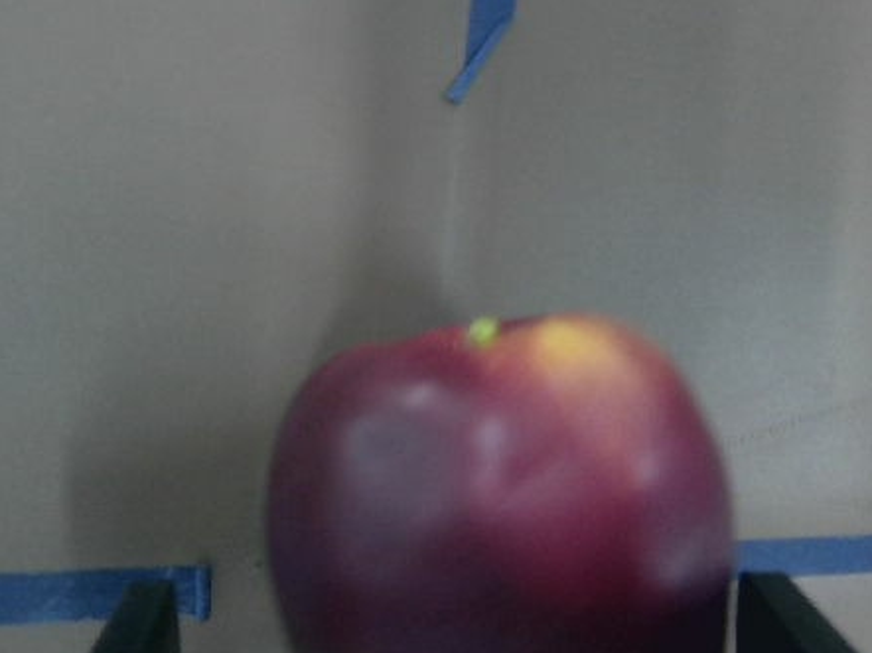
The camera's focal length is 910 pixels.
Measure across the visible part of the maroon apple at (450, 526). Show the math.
Physical span ≈ 8.8 cm
Edges: (267, 526), (732, 526)
Span in the image = 732 - 267 = 465 px
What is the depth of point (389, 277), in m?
0.185
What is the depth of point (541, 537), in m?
0.153
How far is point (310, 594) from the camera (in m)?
0.166
